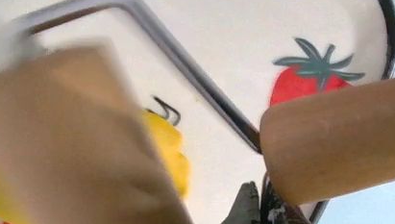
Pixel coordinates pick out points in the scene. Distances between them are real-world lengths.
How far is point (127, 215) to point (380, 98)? 6.9 centimetres
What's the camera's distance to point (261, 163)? 22.4 centimetres
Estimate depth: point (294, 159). 10.0 centimetres
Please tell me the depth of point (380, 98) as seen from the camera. 9.6 centimetres
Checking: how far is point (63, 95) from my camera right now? 9.9 centimetres
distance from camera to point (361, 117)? 9.6 centimetres
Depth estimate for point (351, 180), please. 10.0 centimetres
